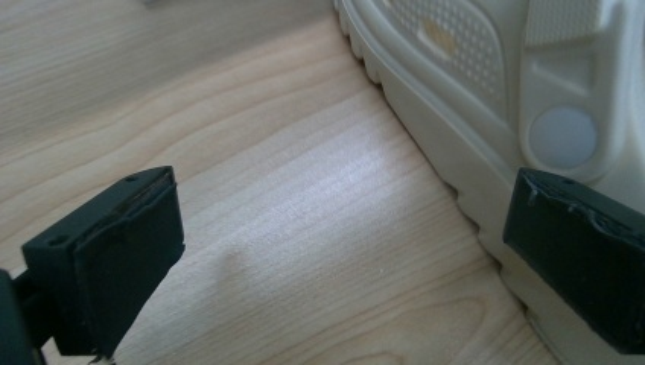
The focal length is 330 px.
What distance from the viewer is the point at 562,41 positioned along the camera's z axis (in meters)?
0.068

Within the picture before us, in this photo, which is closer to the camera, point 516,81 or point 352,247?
point 516,81

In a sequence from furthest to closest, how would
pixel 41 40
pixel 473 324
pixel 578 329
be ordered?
pixel 41 40, pixel 473 324, pixel 578 329

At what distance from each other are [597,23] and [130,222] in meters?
0.102

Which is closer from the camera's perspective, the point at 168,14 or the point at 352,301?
the point at 352,301

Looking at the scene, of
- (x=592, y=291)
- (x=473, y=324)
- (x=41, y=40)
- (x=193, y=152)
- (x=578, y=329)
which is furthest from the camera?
(x=41, y=40)

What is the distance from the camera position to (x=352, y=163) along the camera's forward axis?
142 mm

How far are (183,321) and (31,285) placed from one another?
66 millimetres

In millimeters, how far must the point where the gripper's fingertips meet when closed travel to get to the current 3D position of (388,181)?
33

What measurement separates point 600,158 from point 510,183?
0.86 inches

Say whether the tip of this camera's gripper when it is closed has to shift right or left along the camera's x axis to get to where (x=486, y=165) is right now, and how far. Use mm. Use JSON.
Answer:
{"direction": "right", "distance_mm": 38}

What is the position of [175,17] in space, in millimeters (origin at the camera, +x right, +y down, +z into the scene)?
(-76, -86, 170)

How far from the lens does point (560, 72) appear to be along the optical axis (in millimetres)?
71

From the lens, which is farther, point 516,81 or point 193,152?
point 193,152

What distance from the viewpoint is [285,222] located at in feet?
0.428

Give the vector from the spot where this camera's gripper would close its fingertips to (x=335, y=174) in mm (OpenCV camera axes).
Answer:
(-4, -6, 28)

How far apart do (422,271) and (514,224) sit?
5.2cm

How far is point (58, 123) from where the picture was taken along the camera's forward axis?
14.3 cm

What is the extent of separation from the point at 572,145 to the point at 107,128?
16.7cm

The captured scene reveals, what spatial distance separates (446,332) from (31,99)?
0.200 m

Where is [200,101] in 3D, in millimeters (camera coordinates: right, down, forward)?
(-56, -37, 151)

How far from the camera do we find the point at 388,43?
0.412ft

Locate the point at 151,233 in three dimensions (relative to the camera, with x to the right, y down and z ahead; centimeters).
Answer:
(-3.9, 1.1, 7.4)

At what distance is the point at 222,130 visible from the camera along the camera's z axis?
0.145 meters

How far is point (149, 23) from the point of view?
0.168m

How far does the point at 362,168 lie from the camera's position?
0.141 meters

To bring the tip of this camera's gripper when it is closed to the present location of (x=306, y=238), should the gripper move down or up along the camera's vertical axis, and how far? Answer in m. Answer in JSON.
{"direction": "down", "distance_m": 0.019}
